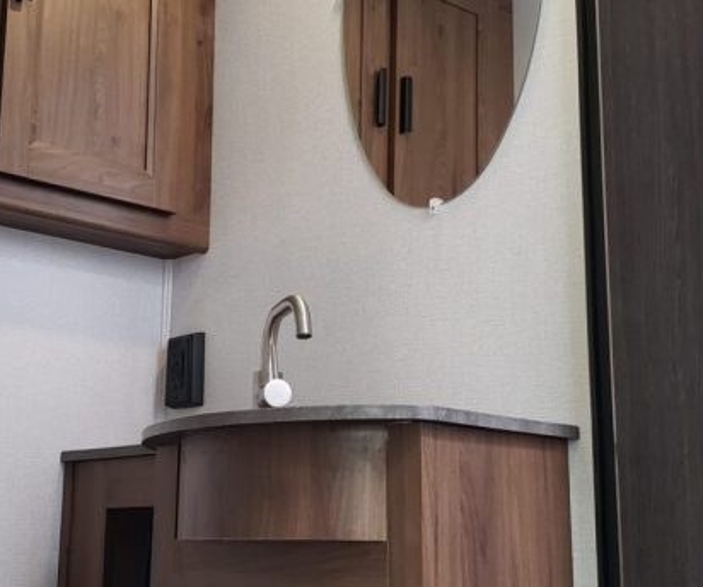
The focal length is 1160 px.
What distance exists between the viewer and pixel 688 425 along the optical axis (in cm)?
131

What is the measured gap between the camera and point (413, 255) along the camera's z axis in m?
2.12

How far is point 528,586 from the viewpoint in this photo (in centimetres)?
165

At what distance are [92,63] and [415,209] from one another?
2.57ft

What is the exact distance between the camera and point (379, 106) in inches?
88.1

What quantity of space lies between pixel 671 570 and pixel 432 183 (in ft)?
3.11

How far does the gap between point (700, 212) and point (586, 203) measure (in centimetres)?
29

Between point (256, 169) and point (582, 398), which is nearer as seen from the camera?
point (582, 398)

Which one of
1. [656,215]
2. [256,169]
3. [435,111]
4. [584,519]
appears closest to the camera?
[656,215]

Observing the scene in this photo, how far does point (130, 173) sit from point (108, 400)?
50 cm

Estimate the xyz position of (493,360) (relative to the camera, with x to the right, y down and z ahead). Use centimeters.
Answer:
(24, 11, 193)

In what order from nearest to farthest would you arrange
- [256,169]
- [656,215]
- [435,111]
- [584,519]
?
[656,215] → [584,519] → [435,111] → [256,169]

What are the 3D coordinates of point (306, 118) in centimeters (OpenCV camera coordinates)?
(-9, -37, 242)

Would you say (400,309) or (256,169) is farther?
(256,169)

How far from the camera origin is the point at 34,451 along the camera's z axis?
2397 millimetres

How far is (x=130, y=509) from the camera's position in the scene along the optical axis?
7.39 feet

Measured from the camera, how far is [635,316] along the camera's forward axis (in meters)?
1.39

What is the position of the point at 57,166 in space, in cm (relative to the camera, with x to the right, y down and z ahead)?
(-59, -25, 230)

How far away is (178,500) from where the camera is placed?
178 centimetres

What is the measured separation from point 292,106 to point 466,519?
1.17m

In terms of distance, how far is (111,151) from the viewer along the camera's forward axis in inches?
94.6

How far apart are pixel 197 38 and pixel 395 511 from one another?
147cm

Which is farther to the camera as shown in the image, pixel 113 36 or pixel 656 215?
pixel 113 36
